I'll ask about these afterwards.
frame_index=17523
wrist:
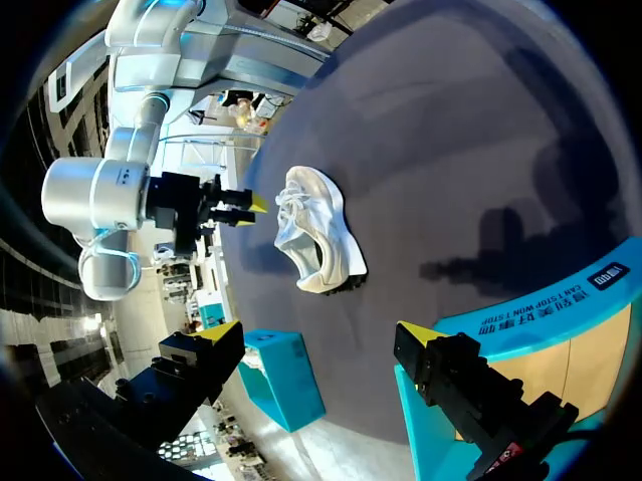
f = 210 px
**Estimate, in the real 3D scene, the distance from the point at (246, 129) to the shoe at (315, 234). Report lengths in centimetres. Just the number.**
259.3

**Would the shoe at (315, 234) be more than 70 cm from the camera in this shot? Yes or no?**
No.

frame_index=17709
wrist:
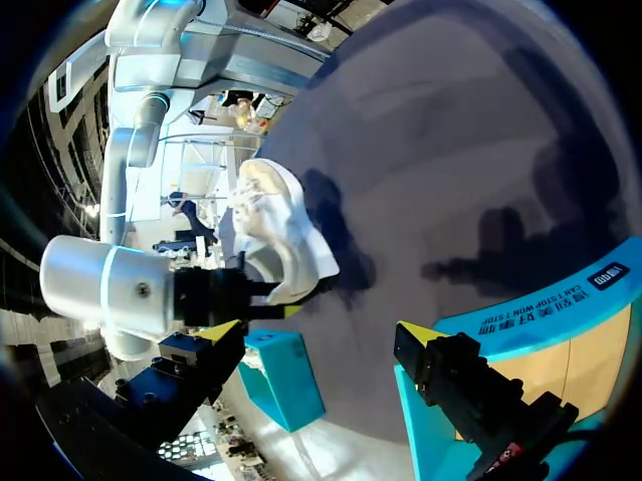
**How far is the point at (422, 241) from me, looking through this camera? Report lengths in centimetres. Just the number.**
30.0

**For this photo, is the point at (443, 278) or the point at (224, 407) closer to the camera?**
point at (443, 278)

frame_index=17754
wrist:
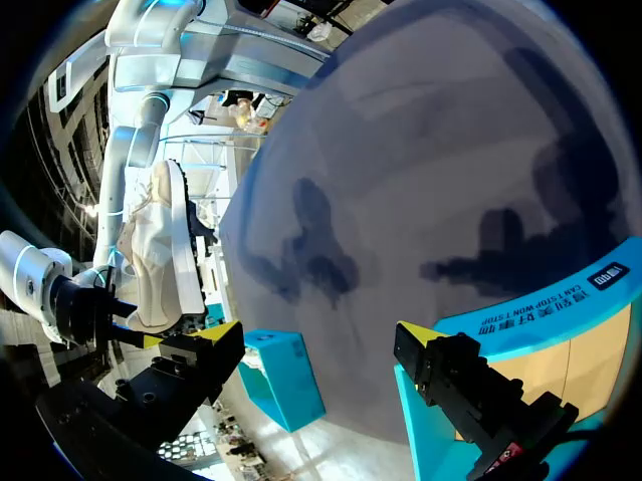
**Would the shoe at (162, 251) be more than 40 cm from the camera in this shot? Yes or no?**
No.

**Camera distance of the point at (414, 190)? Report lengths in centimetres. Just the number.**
30.4

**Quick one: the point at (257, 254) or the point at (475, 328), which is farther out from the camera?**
point at (257, 254)

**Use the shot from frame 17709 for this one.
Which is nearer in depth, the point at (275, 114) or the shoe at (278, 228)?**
shoe at (278, 228)

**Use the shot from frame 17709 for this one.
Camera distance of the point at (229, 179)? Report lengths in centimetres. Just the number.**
302.1

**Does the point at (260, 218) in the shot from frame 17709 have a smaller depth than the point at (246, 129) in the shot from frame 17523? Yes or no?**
Yes.

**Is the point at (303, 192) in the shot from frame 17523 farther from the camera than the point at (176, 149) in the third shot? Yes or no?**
No.

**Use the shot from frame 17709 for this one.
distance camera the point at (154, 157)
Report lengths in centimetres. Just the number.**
45.6

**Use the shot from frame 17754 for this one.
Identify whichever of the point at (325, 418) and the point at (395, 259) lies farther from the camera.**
point at (325, 418)

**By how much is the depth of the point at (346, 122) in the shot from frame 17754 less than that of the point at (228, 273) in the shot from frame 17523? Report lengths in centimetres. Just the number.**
71.1

